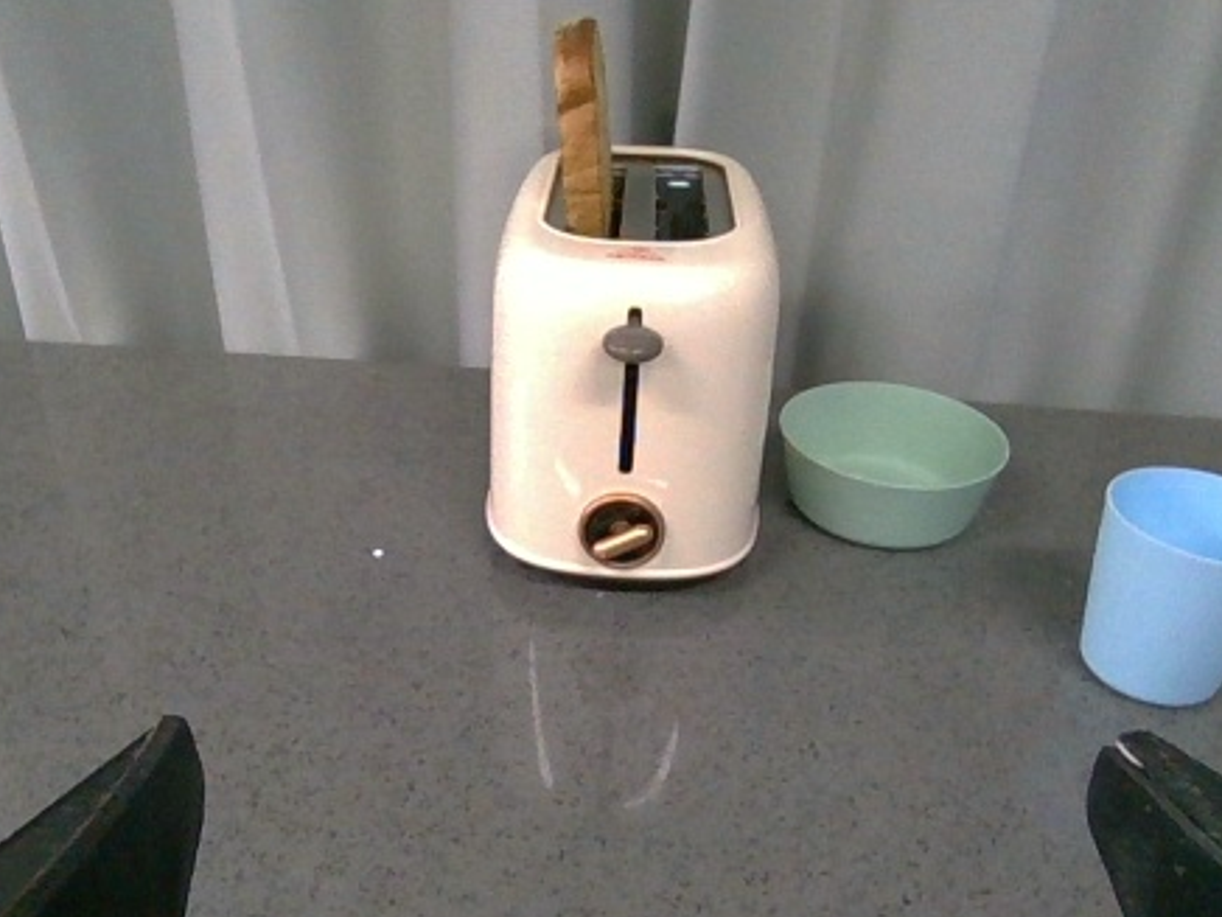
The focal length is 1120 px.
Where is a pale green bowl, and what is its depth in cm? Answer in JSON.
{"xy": [889, 450], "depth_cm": 65.9}
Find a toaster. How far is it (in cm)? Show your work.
Location: (634, 337)
Edge pixels: (491, 357), (771, 368)
Size in the image = sqrt((771 - 491)^2 + (368 - 357)^2) = 280 px
Physical size: about 12.3 cm
Depth = focal length * physical size / size in the image = 1120 * 12.3 / 280 = 49.2 cm
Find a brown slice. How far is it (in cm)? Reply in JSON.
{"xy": [578, 65], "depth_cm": 49.7}
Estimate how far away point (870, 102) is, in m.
0.66
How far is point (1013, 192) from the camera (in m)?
0.67
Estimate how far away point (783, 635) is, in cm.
52.2
